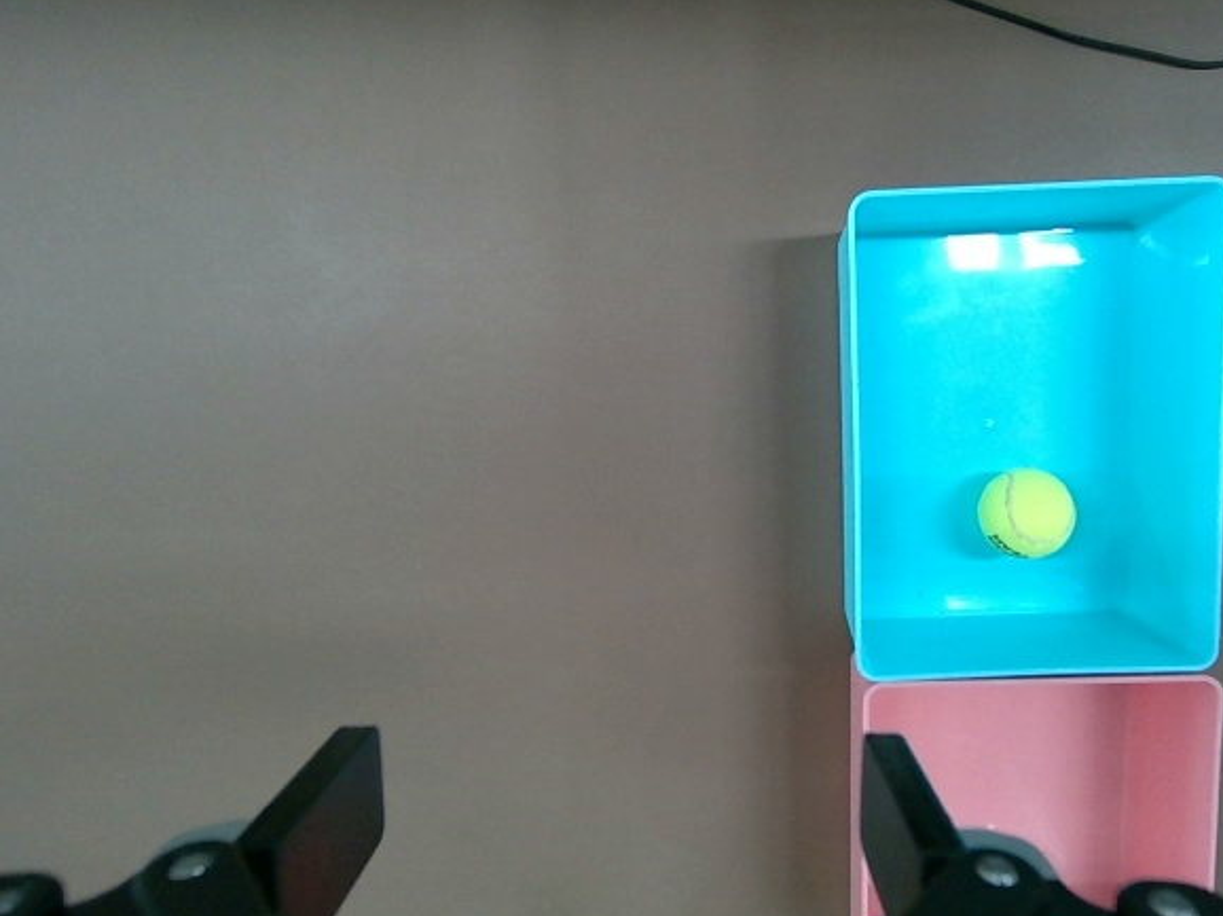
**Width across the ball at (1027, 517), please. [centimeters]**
6.7 centimeters or so.

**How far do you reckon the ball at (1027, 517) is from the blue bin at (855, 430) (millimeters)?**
approx 150 millimeters

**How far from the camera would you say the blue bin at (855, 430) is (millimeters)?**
The blue bin at (855, 430) sits about 546 millimeters away.

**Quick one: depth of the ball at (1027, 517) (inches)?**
It's 23.0 inches away.

